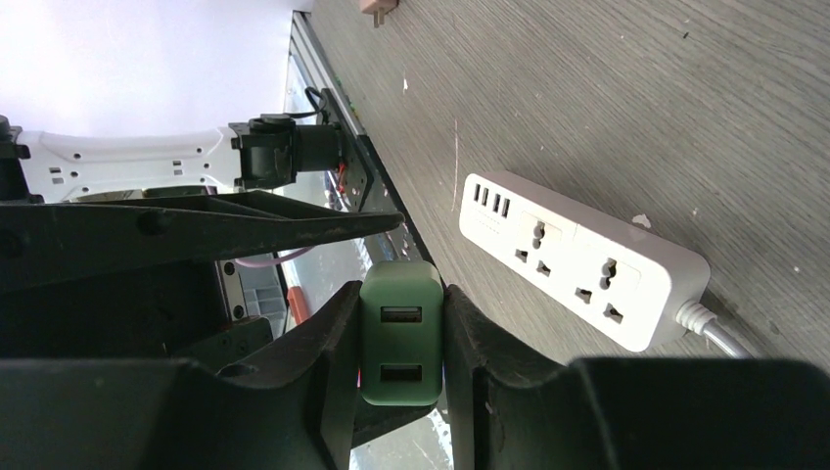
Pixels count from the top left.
If the frame were rotated by one half-turn, where would the white socket strip sit relative to the green plug, left or right?
left
Suppose the image is mirrored across its vertical midline. Is the white socket strip then right or left of centre?
left
Suppose a sound pulse were emitted from the camera. Which would it hit later, the green plug or the white socket strip?
the white socket strip
If paint floods the photo upward from the bottom, does the white socket strip stay clear of it longer than the green plug?
yes
Suppose the green plug and the white socket strip were shifted, keeping their distances from the camera, so it looked straight through both. Which would be in front, the white socket strip or the green plug?
the green plug
